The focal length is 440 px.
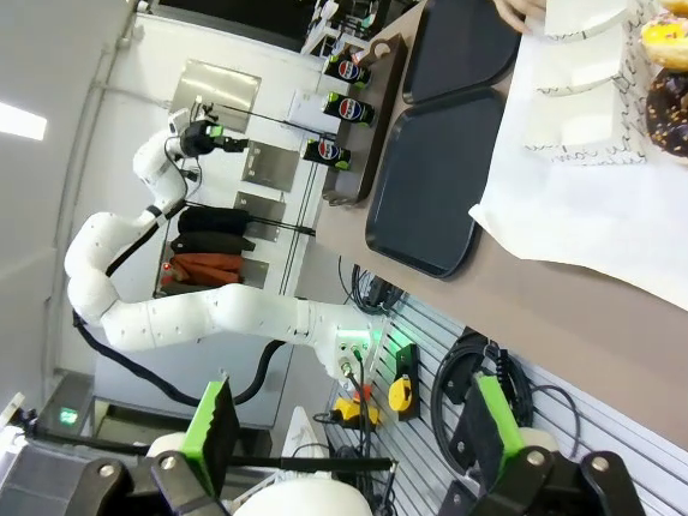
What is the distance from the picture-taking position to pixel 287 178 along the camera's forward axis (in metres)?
3.882

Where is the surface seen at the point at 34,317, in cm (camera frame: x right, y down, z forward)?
(-249.8, 46.3, 289.8)

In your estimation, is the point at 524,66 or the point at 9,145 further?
the point at 9,145

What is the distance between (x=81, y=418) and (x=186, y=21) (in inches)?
147.92

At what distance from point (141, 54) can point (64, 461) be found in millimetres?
3496

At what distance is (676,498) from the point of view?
0.880 ft

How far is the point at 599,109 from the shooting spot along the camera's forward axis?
0.292 meters

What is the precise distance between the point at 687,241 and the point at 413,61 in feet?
1.989

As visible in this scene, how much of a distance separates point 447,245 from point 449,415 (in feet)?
0.959

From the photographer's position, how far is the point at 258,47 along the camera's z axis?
3.670 m

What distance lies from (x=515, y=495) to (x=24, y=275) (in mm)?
3583

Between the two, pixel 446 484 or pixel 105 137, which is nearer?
pixel 446 484

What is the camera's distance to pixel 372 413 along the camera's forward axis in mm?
849

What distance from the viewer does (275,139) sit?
3.815 m

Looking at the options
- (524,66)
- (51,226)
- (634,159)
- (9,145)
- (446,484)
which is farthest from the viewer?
(51,226)

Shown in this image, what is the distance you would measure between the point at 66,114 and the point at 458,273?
355.1cm

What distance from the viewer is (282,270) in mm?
4056

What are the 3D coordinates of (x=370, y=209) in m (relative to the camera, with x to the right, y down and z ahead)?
(0.045, -0.083, 0.746)

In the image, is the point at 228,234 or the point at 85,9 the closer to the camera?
the point at 85,9

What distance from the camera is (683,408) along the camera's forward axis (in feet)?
0.687

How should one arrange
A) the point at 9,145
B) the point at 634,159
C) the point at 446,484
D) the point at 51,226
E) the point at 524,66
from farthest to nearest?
the point at 51,226
the point at 9,145
the point at 446,484
the point at 524,66
the point at 634,159

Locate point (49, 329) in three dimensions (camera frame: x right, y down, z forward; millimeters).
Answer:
(-2586, 613, 3218)

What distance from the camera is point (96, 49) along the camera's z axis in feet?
10.039
